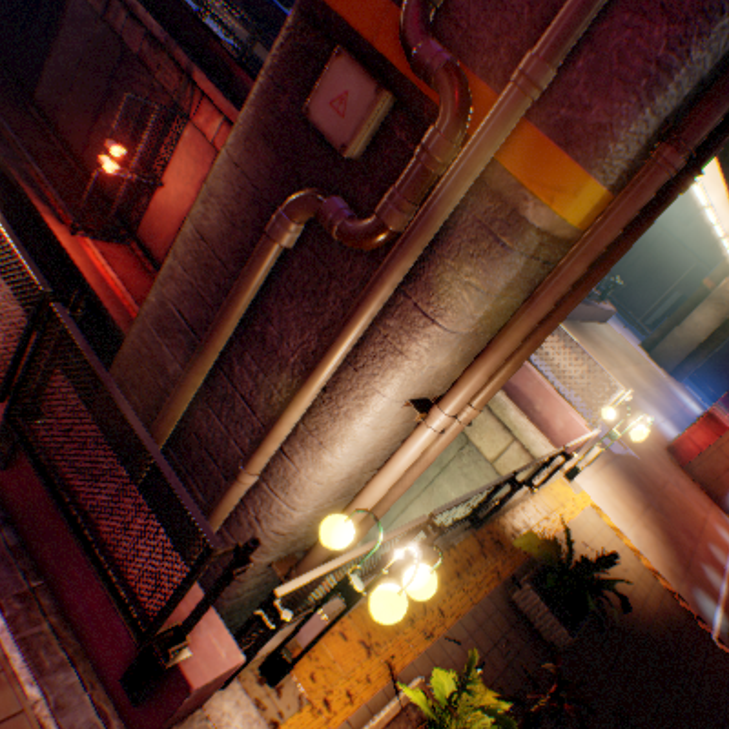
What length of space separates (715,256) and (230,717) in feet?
143

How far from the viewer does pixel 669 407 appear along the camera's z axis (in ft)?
81.2

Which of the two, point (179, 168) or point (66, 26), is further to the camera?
point (66, 26)

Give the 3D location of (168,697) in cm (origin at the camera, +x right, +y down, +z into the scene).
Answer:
(-139, 242, 425)

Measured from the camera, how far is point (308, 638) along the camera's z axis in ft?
16.3

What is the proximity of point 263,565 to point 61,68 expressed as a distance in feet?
80.3

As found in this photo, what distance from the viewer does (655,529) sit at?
43.4 ft

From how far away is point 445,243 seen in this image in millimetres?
4453

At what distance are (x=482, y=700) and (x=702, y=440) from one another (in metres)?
16.6

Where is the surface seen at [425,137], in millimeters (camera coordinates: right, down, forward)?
(449, -1557, 4153)

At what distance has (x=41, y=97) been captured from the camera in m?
25.3

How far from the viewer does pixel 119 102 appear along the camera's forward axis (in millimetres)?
22315

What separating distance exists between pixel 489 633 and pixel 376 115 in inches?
247

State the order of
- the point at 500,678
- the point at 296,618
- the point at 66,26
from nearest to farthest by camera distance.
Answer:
the point at 296,618, the point at 500,678, the point at 66,26

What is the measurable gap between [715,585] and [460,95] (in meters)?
13.7

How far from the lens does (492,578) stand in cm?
824

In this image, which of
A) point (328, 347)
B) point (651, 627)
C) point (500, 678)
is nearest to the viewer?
point (328, 347)

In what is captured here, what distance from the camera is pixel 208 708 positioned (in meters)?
4.80

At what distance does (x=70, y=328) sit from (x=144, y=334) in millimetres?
2463

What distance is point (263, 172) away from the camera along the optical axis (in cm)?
555

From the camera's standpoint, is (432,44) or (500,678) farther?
(500,678)

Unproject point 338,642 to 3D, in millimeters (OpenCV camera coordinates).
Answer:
(-257, 2933, 6000)
